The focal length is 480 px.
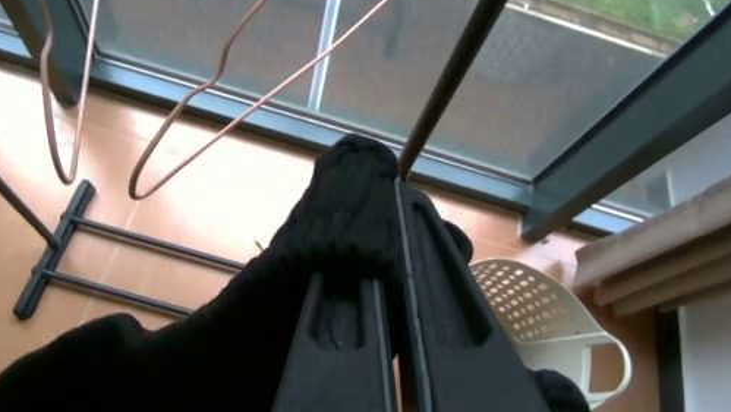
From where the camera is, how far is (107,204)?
51.53 inches

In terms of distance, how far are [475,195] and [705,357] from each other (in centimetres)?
76.9

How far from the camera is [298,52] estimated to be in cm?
128.1

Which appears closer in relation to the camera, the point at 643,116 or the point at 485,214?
the point at 643,116

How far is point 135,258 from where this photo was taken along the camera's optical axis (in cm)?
126.5

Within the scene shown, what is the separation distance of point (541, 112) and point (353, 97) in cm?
51.9

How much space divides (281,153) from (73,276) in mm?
678

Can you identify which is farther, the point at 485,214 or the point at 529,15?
the point at 485,214

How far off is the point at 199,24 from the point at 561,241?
128.0 centimetres

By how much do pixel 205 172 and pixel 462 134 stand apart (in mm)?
777

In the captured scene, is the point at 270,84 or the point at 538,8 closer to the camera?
the point at 538,8

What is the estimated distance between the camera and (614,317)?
150.9 cm

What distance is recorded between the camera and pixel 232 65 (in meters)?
1.377

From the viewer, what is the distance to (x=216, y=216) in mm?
1360

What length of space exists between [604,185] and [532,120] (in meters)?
0.256

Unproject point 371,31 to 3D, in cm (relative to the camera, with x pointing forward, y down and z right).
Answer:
(116.9, -42.4, 1.4)

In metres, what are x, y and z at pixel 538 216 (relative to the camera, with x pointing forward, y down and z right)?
(1.468, 0.032, 0.525)

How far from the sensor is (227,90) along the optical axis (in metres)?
1.464

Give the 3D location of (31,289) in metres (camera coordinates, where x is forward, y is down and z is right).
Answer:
(1.145, 0.210, -0.841)

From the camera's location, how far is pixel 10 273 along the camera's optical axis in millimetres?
1182

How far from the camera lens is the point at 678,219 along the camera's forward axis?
116.2 cm
